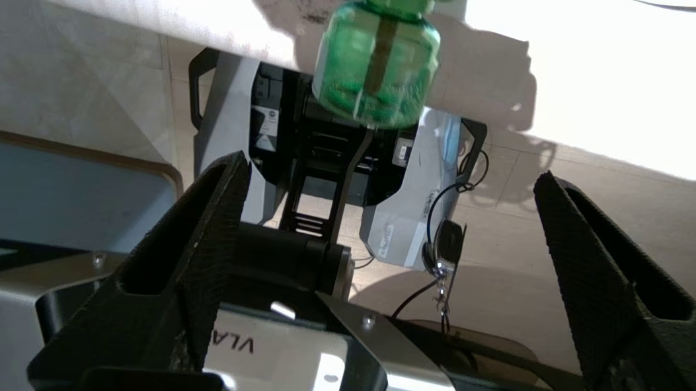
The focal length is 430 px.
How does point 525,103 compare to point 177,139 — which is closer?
point 525,103

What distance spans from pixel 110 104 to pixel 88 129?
133mm

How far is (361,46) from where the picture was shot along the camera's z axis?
17.1cm

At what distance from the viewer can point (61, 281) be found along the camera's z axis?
32.5 cm

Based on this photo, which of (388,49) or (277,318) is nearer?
(388,49)

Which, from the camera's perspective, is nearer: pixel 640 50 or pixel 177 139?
pixel 640 50

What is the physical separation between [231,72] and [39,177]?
73.4 centimetres

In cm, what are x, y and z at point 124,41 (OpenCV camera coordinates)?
(-52.7, -36.5, 101.6)

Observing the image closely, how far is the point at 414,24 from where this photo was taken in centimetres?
17.1

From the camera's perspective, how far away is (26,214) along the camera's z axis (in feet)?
3.437

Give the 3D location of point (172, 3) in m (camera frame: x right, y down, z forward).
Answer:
(-0.096, -0.105, 0.234)

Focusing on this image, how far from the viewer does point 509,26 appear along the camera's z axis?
0.705 feet

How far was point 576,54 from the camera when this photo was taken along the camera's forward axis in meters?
0.219

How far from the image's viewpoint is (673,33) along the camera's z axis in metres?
0.206

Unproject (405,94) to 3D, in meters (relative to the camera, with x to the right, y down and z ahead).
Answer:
(0.024, -0.042, 0.178)

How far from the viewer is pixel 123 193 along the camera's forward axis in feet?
3.756

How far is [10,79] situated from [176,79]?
1.588 feet

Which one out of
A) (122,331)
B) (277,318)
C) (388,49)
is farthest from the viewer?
(277,318)

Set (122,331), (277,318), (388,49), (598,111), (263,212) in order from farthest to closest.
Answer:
1. (263,212)
2. (277,318)
3. (598,111)
4. (388,49)
5. (122,331)

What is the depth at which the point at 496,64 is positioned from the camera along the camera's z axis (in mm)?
228

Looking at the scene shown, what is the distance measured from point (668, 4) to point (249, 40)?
0.696 ft

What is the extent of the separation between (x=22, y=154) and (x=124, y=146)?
0.901ft

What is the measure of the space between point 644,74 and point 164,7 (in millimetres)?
261
